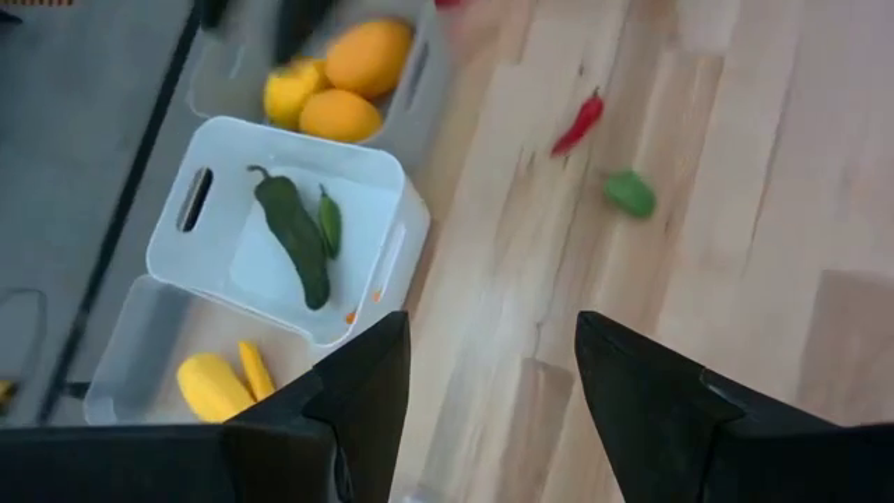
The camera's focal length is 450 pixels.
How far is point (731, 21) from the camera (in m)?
0.342
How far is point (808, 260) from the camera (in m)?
0.296
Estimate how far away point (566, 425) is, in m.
0.319
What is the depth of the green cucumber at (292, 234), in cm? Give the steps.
Physical size ≈ 3.4 cm
Edge pixels: (278, 241), (315, 223)
Size in pixels = √((315 - 278)² + (241 - 223)²) = 41 px
Distance = focal length · physical size / size in pixels = 450 · 3.4 / 41 = 37.3 cm
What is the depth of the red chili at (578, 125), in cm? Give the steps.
Physical size ≈ 5.6 cm
Edge pixels: (554, 155), (601, 98)
Size in pixels = √((601 - 554)² + (155 - 98)²) = 74 px
Distance = focal length · physical size / size in pixels = 450 · 5.6 / 74 = 34.1 cm
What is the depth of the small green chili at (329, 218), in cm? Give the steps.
Physical size ≈ 5.3 cm
Edge pixels: (329, 197), (329, 257)
Size in pixels = 257 - 197 = 60 px
Distance = focal length · physical size / size in pixels = 450 · 5.3 / 60 = 39.8 cm
